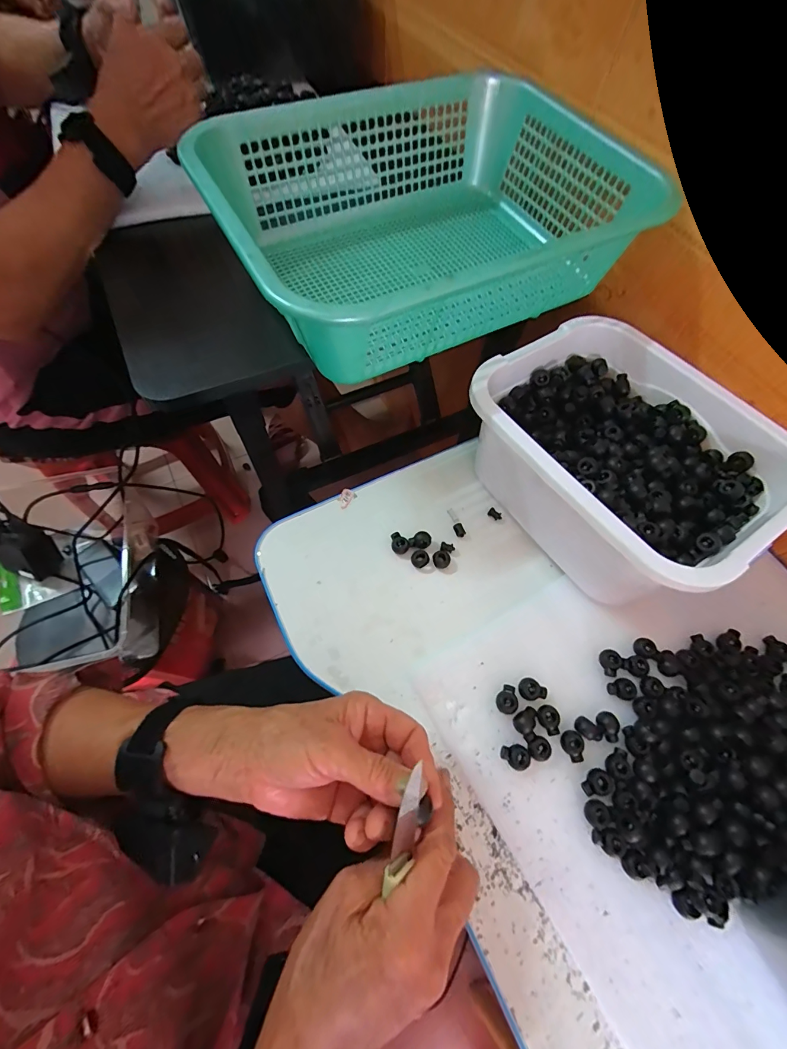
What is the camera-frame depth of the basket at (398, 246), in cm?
40.5
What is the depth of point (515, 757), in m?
0.311
